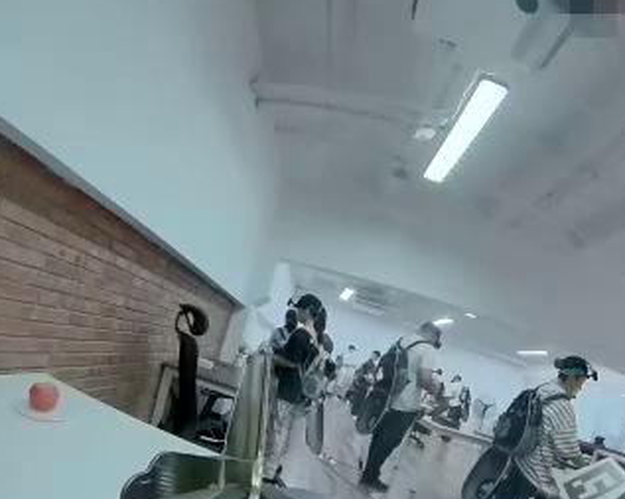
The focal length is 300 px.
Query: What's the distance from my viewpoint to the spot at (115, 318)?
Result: 1.24 m
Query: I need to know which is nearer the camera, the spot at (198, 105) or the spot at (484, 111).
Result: the spot at (198, 105)
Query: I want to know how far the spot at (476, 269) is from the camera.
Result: 3.66 m
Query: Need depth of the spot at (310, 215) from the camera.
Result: 3.73 m
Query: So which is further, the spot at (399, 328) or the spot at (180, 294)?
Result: the spot at (399, 328)
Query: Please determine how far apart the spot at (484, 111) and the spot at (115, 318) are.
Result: 2.54 m
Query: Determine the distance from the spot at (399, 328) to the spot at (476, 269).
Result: 1.29 m
